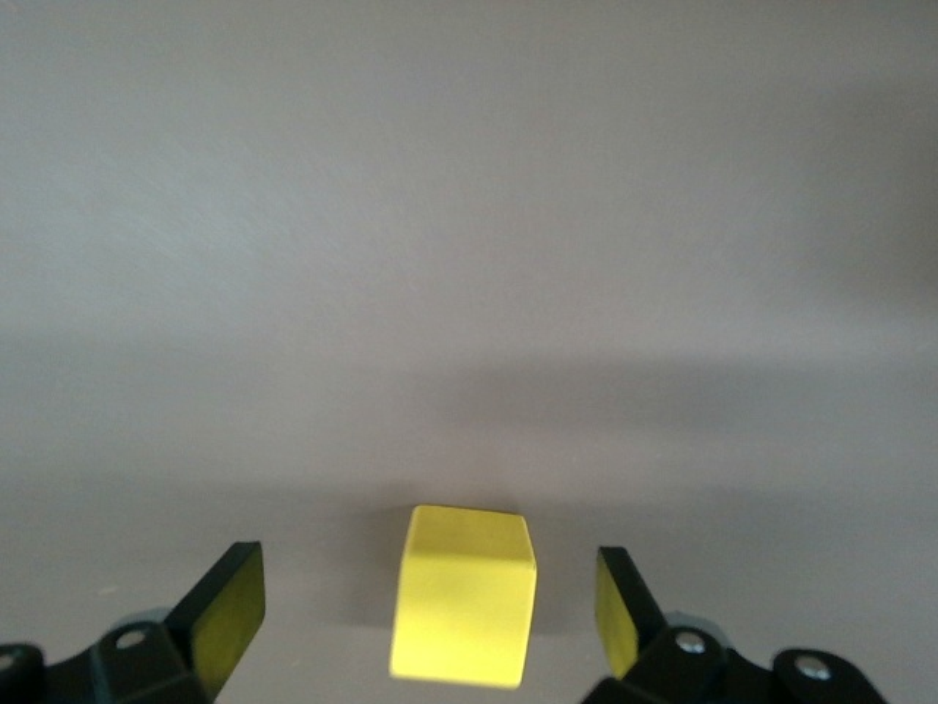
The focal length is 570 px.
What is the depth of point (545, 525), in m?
0.255
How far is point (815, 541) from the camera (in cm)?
25.8
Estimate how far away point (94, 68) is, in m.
0.231
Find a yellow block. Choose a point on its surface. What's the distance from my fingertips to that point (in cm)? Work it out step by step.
Where the fingertips would meet: at (435, 560), depth ≈ 16.4 cm
Yellow block: at (462, 594), depth ≈ 21.0 cm
Ahead = object depth - fingertip depth = 21.0 - 16.4 = 4.6 cm
Right of the fingertips ≈ 0.7 cm
Down from the fingertips ≈ 3.0 cm
Total distance = √(ahead² + right² + down²) = √(4.6² + 0.7² + 3.0²) = 5.5 cm
